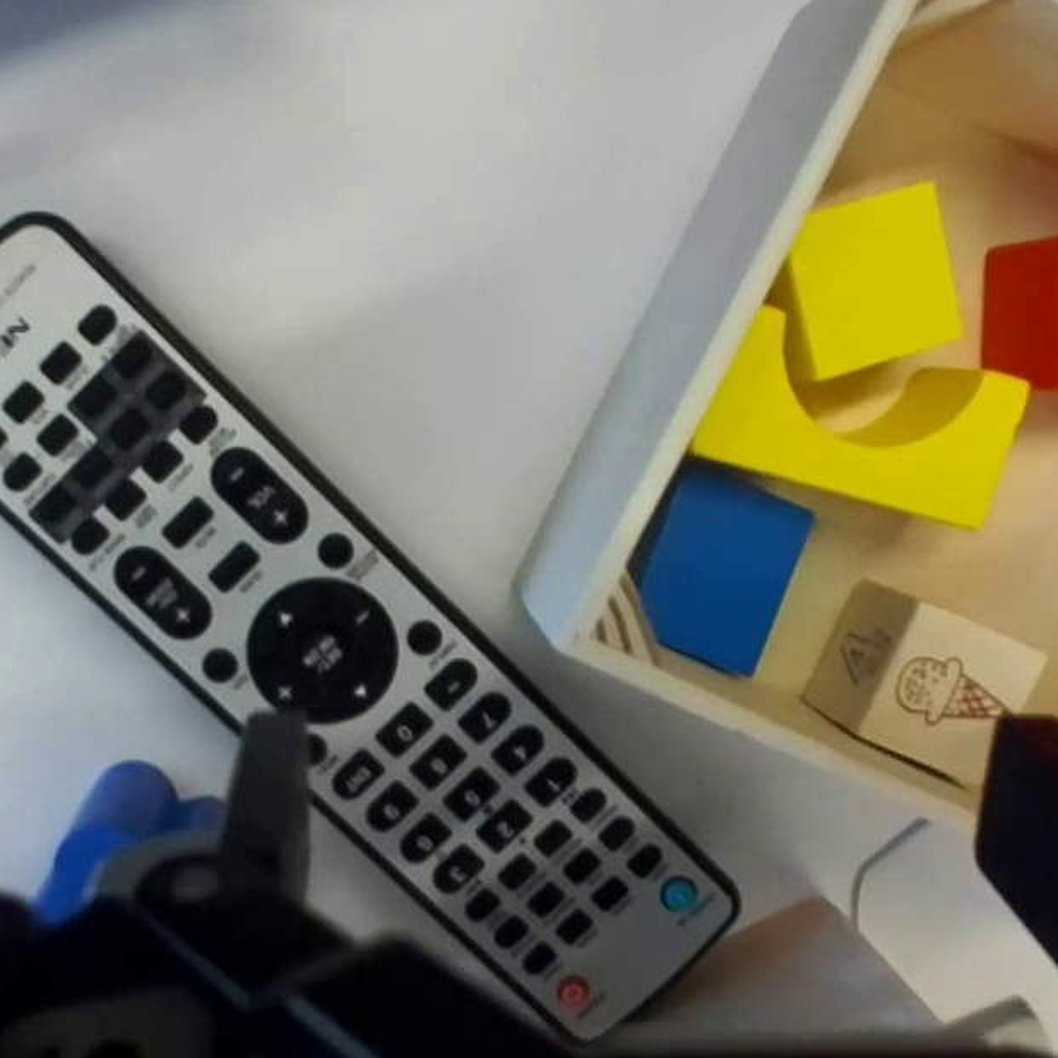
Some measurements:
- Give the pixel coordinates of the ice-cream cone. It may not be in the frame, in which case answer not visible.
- [918, 680]
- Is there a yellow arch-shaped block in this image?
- yes
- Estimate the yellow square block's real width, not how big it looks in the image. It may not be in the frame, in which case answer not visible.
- The true width of the yellow square block is 0.032m.
